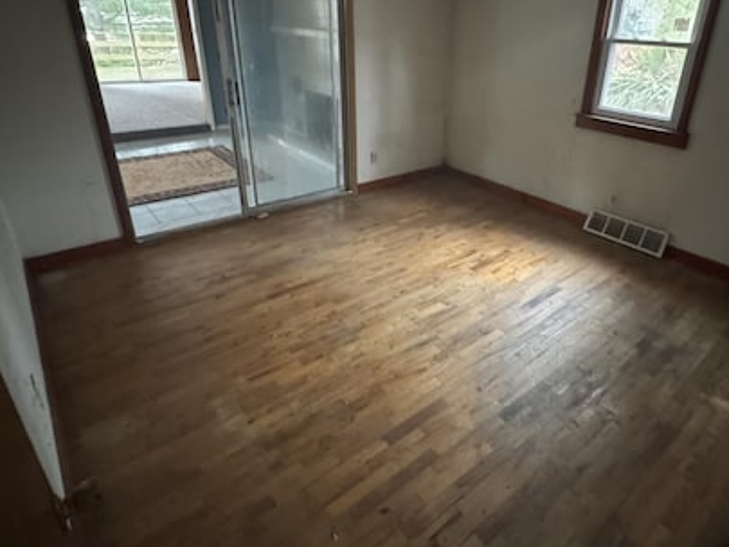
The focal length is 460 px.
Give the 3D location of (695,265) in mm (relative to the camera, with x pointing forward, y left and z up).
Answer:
(2972, -2392, 56)

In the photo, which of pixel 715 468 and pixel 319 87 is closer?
pixel 715 468

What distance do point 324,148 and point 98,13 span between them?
567 cm

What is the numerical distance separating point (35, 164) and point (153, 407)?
1.82 metres

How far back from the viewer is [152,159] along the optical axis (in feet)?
17.6

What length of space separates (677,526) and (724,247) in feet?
6.91

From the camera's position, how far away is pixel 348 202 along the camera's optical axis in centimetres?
419

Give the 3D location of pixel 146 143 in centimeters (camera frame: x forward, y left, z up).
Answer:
(606, 266, 169)

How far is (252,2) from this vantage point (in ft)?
10.9

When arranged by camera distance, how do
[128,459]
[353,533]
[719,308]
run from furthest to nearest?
[719,308] > [128,459] > [353,533]

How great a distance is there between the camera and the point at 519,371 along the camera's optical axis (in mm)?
2235

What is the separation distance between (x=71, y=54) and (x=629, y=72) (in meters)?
3.70

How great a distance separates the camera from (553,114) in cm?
355

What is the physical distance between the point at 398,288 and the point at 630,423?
1472mm

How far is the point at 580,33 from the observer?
3.14 meters

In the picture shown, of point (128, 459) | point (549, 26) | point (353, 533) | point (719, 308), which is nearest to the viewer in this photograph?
point (353, 533)

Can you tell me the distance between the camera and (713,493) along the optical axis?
1.64 m

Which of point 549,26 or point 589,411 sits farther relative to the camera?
point 549,26

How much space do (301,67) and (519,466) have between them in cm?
333

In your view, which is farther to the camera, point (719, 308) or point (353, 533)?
point (719, 308)

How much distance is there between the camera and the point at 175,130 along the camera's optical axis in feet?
21.0

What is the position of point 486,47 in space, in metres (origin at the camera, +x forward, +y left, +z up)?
(3.90, -1.15, 2.11)

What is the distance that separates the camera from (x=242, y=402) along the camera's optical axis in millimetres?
2196
